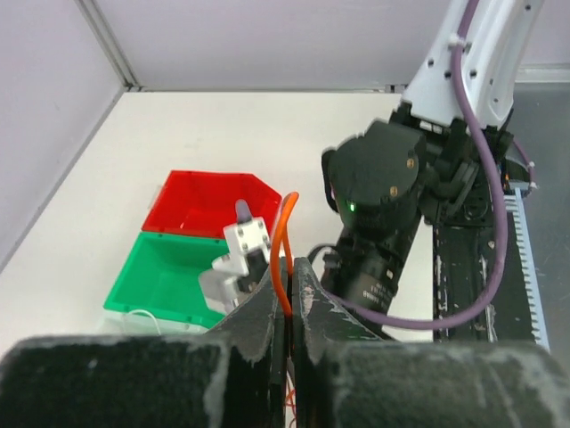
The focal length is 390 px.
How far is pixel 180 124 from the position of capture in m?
0.825

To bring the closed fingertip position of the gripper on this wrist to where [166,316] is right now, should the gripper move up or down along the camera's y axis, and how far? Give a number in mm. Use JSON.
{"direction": "down", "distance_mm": 107}

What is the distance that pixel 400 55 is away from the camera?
2.599 feet

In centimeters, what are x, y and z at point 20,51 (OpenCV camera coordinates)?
(-47.8, -29.5, 70.5)

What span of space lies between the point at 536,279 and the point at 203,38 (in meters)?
0.784

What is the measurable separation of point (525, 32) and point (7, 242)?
0.844 metres

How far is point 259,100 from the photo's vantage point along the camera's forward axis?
2.734ft

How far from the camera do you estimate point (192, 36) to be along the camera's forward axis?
85.2 centimetres

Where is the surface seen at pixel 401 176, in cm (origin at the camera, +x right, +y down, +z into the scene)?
(7.1, -2.3, 23.4)

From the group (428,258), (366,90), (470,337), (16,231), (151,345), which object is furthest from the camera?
(366,90)

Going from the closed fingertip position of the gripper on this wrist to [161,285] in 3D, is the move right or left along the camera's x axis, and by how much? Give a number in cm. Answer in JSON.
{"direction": "left", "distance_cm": 19.1}

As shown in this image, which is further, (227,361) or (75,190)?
(75,190)

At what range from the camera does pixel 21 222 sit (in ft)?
2.382

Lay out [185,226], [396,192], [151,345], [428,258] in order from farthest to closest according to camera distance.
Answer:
[185,226], [428,258], [396,192], [151,345]

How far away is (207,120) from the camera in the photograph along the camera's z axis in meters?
0.819

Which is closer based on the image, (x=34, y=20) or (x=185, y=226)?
(x=185, y=226)

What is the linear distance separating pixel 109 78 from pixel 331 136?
1.884 ft

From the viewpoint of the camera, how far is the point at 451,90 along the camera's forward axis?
297 mm

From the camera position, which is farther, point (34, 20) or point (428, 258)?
point (34, 20)

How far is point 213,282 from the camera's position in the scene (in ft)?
0.832

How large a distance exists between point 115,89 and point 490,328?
0.940 meters

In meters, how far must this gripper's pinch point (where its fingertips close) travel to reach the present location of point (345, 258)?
0.152

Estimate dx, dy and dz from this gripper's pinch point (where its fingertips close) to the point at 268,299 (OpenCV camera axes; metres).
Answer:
(-0.006, 0.003, -0.050)

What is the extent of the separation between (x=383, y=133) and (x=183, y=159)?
57.6cm

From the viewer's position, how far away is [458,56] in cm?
29.0

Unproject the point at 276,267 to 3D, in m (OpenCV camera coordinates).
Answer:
(-0.002, 0.016, 0.113)

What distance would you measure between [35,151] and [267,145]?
0.447 metres
